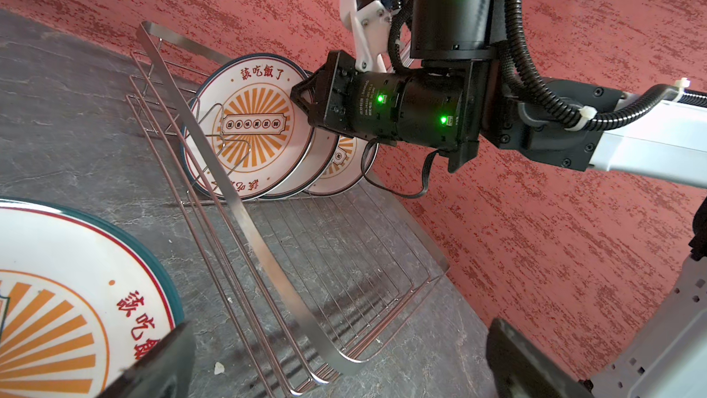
The way the dish rack at pixel <316, 269> must go, vertically in the frame, to land at the plate at pixel <255, 128> is up.
Direction to move the gripper sideways, away from the plate at pixel <255, 128>: right.
Decreasing the gripper's distance from the dish rack at pixel <316, 269> requires a lateral move to the left.
